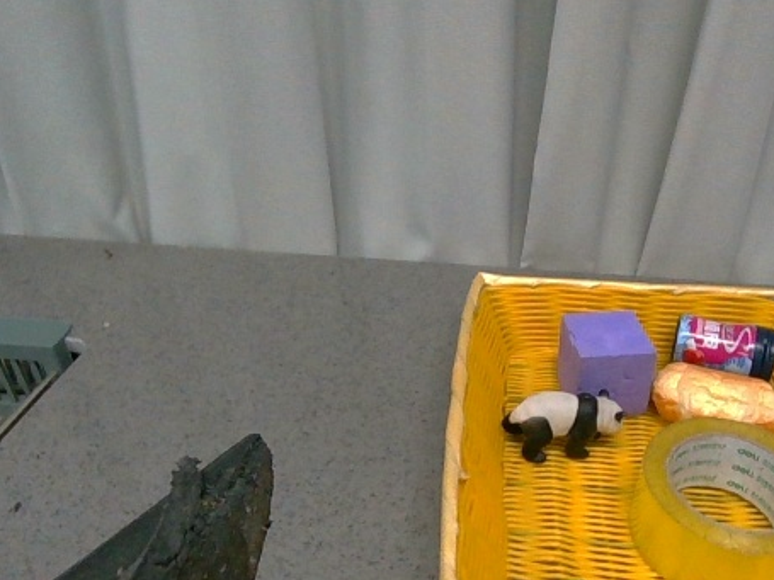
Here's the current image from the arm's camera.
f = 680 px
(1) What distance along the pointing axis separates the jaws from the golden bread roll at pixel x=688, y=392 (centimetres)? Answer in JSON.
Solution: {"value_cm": 32.3}
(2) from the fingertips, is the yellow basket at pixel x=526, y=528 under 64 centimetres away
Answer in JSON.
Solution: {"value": true}
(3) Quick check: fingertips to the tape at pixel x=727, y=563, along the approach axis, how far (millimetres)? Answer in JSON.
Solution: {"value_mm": 180}
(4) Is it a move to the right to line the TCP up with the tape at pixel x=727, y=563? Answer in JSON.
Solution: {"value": true}
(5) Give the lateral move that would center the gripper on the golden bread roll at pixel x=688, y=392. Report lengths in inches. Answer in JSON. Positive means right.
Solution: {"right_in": 5.4}
